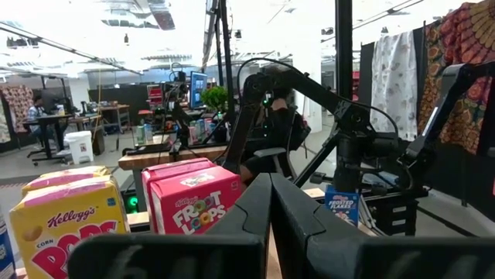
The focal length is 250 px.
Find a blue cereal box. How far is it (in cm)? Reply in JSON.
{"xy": [341, 201], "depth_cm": 58.9}
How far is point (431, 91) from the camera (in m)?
2.630
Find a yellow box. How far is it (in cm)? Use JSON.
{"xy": [64, 213], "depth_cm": 20.4}
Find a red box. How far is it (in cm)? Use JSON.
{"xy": [195, 197], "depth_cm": 21.1}
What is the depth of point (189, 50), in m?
5.055
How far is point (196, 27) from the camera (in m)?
4.948
